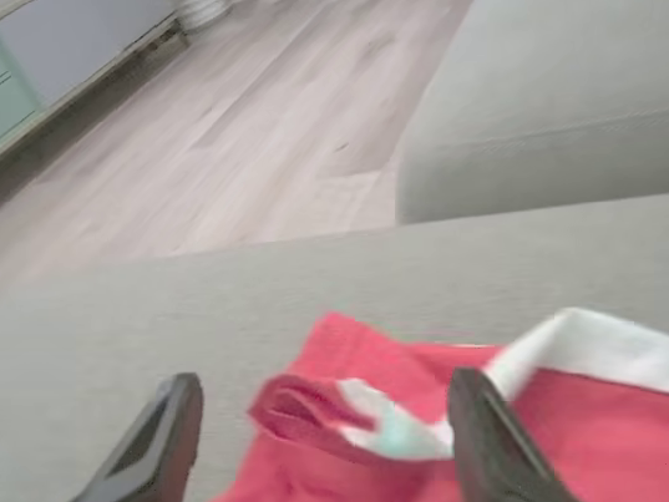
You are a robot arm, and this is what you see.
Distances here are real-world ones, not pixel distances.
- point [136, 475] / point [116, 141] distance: 2.42 meters
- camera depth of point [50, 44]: 2.45 meters
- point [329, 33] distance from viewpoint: 2.38 meters
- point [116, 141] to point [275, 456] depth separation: 2.15 meters
